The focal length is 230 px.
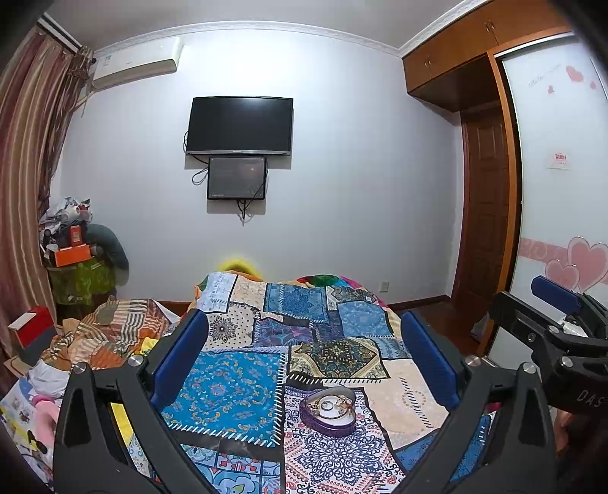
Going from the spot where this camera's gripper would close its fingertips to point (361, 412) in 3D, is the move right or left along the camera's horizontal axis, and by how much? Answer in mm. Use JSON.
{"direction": "right", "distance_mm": 102}

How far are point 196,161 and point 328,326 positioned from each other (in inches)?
53.56

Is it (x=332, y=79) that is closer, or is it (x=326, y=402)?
(x=326, y=402)

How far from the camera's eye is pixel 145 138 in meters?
1.299

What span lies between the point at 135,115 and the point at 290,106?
4.009 ft

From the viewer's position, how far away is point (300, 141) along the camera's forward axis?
1.565 metres

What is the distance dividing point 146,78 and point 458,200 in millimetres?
3041

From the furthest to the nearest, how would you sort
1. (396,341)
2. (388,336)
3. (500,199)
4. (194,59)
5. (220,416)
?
(500,199), (194,59), (388,336), (396,341), (220,416)

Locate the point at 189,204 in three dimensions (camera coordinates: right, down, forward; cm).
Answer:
(-79.9, -28.3, 147.2)

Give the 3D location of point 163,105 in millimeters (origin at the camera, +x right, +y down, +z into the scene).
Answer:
(-1057, -1047, 1281)

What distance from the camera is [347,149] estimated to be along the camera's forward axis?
1648 mm

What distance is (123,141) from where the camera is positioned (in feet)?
4.106

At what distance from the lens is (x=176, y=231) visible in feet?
4.849

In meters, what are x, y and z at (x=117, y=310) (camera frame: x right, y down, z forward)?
(-0.937, 0.329, 0.861)

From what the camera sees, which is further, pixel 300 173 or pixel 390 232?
pixel 390 232

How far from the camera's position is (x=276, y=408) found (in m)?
0.336

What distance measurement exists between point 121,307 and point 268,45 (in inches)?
81.70

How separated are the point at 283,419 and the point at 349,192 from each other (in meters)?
1.602

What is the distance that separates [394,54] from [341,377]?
8.277 feet

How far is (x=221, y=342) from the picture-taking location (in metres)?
0.657

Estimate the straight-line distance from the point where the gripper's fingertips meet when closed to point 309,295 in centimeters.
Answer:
86.8

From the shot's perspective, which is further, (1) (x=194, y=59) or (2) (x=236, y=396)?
(1) (x=194, y=59)

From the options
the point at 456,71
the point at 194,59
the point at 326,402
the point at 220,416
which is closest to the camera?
the point at 220,416

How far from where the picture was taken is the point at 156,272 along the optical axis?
1.482m

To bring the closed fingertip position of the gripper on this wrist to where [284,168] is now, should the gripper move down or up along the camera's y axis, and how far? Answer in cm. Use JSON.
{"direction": "up", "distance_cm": 56.7}

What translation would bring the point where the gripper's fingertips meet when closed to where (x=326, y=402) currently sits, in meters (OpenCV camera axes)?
(0.038, 0.242, 0.213)

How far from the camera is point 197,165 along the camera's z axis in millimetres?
1437
